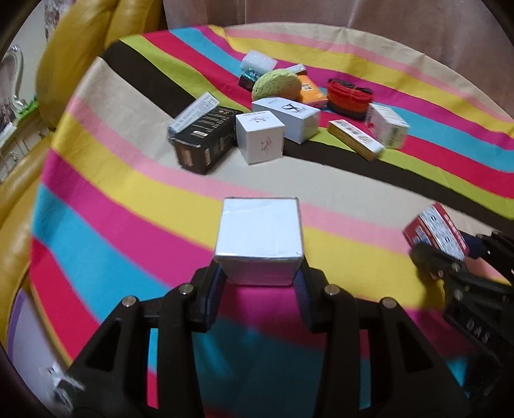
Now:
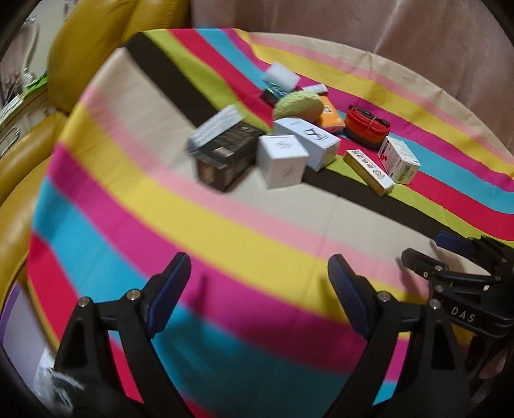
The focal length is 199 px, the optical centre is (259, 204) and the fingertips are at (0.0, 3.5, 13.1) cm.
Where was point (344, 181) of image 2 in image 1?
[330, 150]
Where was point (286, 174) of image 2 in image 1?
[264, 147]
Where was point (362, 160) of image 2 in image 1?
[347, 128]
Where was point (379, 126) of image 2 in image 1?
[361, 94]
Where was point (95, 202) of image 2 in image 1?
[87, 201]
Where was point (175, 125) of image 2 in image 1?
[157, 120]
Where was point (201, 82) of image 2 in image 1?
[179, 78]
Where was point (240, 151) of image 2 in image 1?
[216, 130]
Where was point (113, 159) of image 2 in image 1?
[101, 158]
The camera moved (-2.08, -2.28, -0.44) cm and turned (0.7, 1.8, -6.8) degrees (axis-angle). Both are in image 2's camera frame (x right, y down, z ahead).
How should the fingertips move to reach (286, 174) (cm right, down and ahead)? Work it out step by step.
In image 1: (264, 147)
Lens distortion: small
Without the rotation = (264, 147) rotated by (-0.7, -1.8, 6.8) degrees = (264, 150)
Disparity in y = 150 - 174 = -24 px
Pixels from centre = 150 - 204 = -54 px
Depth = (focal length · move down - pixels from centre · move ahead) / disparity = (199 · (-2.28) - (-54) · (-0.44)) / (-24) = (-453.72 - 23.76) / (-24) = -477.48 / (-24) = 19.9 cm
Right of the camera = (x - centre x) · depth / focal length = (286 - 259) · 19.9 / 199 = 2.7 cm
Down from the camera = (y - centre y) · depth / focal length = (174 - 204) · 19.9 / 199 = -3.0 cm
From the fingertips = (right, down, depth) - fingertips = (2.7, -3.0, 19.9) - (0.0, 3.5, 13.1) = (2.7, -6.5, 6.8) cm
If I closed now, would that point be between the fingertips? no
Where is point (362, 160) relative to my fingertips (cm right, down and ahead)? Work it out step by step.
In image 1: (347, 128)
Lens distortion: too large to triangulate
Depth by eye ≈ 23.1 cm
Right of the camera ≈ 13.6 cm
Down from the camera ≈ -5.8 cm
From the fingertips = (right, down, depth) - fingertips = (13.6, -5.8, 23.1) - (0.0, 3.5, 13.1) = (13.6, -9.3, 10.0) cm
If I closed now, would that point be between the fingertips? no
